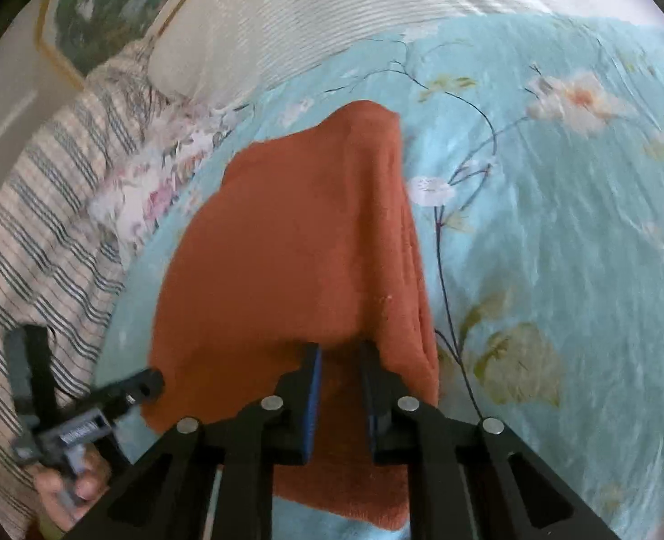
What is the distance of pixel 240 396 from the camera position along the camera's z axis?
126mm

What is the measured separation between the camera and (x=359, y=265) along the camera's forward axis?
0.128 meters

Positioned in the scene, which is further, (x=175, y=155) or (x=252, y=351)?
(x=175, y=155)

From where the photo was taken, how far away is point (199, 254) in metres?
0.211

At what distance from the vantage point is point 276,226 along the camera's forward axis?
0.175m

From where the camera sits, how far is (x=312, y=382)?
0.088 metres

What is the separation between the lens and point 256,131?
42.9 centimetres

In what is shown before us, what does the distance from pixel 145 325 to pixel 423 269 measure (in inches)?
14.08

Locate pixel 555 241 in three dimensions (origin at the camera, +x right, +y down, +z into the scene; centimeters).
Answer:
(11.1, -1.6, 10.6)

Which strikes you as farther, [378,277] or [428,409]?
[378,277]

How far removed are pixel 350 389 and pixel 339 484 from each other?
1.62 inches

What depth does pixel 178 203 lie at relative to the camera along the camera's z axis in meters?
0.512

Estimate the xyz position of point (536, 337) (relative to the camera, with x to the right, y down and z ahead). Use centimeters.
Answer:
(8.5, 2.8, 9.1)

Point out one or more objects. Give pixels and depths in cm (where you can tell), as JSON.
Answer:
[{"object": "striped blanket", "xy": [49, 198]}, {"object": "orange garment", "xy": [297, 234], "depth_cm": 16.0}]

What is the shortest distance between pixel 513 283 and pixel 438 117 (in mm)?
180

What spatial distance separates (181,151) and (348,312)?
61.5cm

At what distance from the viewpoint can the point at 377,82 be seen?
292mm

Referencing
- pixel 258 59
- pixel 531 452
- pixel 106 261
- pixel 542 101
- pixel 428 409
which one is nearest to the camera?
pixel 531 452
